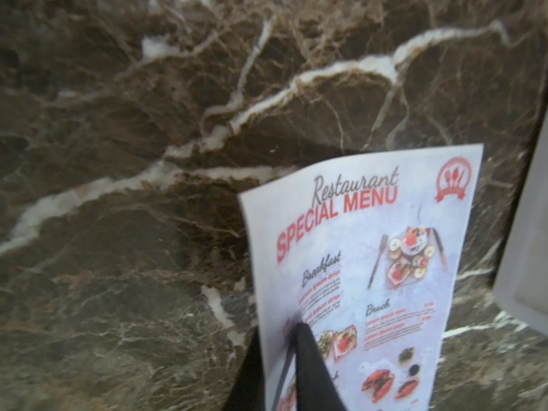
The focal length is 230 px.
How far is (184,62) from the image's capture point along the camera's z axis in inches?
3.21

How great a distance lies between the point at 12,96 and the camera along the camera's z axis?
7.7cm

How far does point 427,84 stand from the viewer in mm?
98

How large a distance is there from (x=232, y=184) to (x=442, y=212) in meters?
0.109

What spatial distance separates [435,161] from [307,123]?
0.067 m

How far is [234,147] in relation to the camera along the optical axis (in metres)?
0.092

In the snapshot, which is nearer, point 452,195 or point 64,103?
point 64,103

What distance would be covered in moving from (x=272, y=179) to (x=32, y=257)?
96mm

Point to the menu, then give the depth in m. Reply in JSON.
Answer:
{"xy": [359, 270], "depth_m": 0.116}

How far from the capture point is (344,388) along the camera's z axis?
13.8 centimetres

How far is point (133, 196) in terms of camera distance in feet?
0.299

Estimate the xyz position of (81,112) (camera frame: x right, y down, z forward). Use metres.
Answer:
(-0.065, -0.030, 0.081)

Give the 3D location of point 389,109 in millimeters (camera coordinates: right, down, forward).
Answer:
(50, -39, 98)

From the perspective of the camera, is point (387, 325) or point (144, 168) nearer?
point (144, 168)

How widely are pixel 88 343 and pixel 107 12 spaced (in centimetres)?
12.2

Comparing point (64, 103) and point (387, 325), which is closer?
point (64, 103)

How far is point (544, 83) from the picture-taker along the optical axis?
108 mm

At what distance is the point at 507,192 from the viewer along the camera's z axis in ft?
0.402
